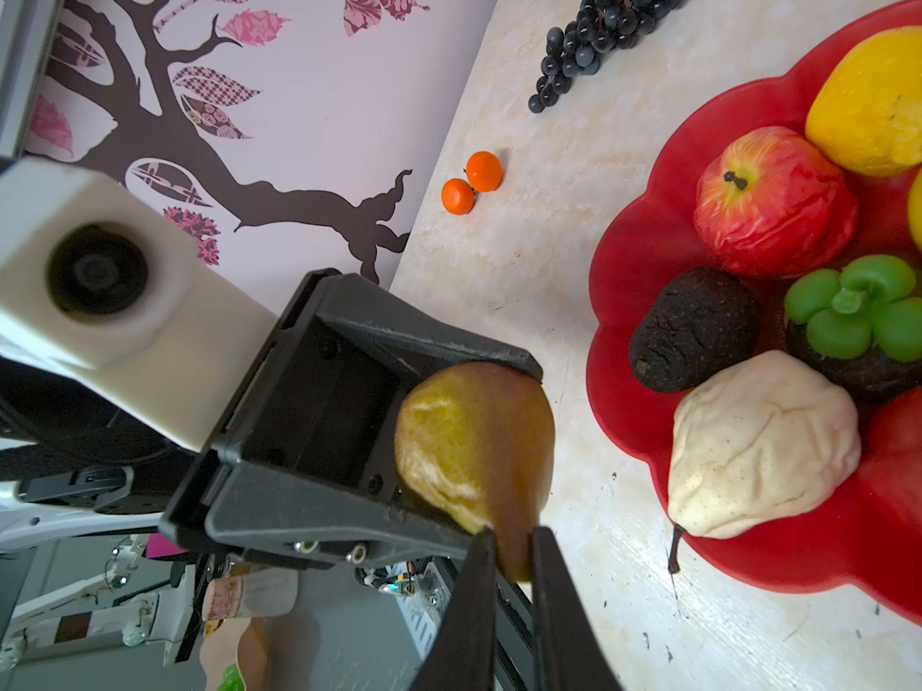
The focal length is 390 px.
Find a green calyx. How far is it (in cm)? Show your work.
Pixel: (853, 306)
Opposite edges: (863, 353), (868, 256)
Apparent span = sqrt((868 - 863)**2 + (353 - 256)**2) = 97 px
True span ~ 3.7 cm
Distance = focal length * true span / apparent span = 390 * 3.7 / 97 = 14.9 cm
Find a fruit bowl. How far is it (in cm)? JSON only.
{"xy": [837, 545], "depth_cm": 15.9}
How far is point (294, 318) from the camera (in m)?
0.153
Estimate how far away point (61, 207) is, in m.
0.082
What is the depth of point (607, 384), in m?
0.250
